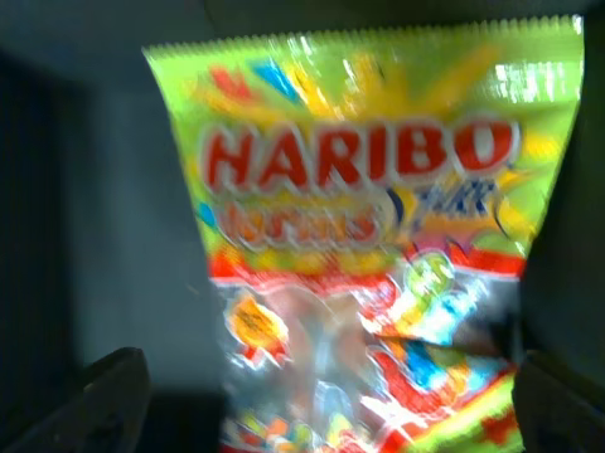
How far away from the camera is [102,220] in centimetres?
17.7

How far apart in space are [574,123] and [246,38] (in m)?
0.11

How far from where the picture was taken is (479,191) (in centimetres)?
13.7

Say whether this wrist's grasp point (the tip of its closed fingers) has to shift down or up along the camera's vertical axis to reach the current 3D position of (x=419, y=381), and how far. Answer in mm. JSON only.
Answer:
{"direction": "down", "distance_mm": 22}

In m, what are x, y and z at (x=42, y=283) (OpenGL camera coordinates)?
(-0.097, -0.021, -0.158)

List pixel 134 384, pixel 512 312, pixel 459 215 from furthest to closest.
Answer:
pixel 512 312, pixel 459 215, pixel 134 384

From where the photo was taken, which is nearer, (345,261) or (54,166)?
(345,261)

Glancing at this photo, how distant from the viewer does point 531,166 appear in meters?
0.13

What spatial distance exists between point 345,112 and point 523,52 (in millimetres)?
60

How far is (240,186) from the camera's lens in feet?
0.48

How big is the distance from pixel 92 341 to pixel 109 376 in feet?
0.36

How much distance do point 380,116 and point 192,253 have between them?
0.315ft

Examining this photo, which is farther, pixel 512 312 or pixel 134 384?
pixel 512 312

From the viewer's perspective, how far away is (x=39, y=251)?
15.7 cm

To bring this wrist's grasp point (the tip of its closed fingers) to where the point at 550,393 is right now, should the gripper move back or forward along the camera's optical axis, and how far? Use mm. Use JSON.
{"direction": "back", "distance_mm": 18}

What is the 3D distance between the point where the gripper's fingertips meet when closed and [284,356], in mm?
60

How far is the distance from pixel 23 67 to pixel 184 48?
5.7 cm

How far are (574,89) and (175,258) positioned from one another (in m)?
0.16

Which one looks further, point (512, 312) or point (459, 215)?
point (512, 312)

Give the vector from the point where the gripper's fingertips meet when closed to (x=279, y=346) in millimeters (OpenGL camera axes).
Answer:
(-14, -11, -57)

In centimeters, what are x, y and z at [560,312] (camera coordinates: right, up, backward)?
(9.1, -3.0, -13.8)

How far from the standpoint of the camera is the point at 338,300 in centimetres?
14.4

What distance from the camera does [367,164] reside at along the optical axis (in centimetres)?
14.0

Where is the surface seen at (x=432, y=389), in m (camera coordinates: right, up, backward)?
(0.047, -0.058, -0.143)

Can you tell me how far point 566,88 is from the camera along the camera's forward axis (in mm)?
124

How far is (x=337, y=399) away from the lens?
145 millimetres

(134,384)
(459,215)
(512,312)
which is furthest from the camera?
(512,312)
